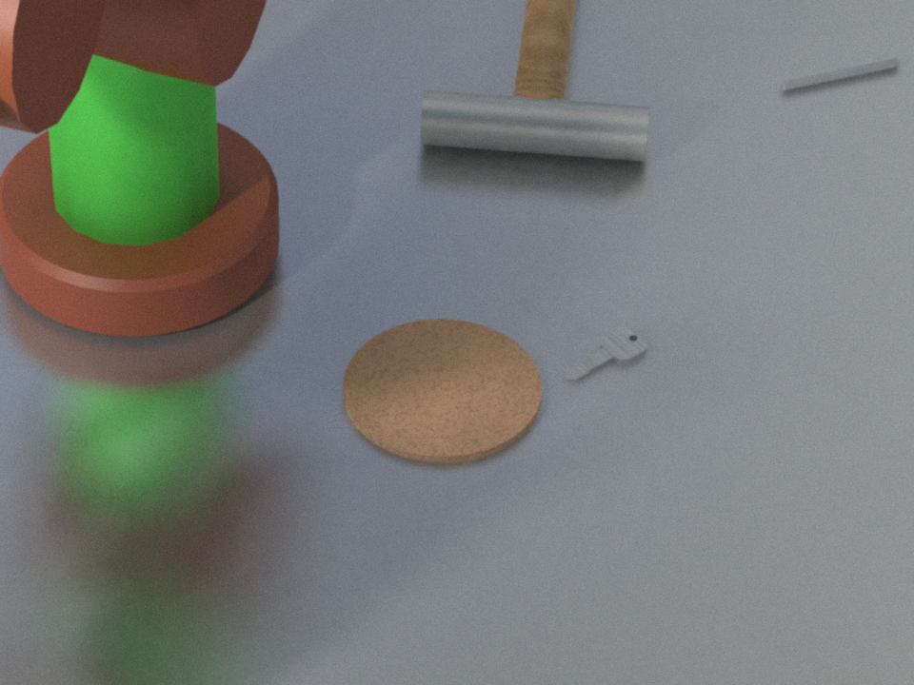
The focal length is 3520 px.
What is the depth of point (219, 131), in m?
1.677
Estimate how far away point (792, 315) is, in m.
1.642
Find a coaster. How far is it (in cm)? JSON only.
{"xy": [442, 390], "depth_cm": 159.5}
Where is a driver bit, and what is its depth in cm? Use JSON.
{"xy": [840, 74], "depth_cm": 176.8}
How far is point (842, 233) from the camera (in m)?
1.685
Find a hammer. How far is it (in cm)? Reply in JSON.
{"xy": [537, 104], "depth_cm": 171.1}
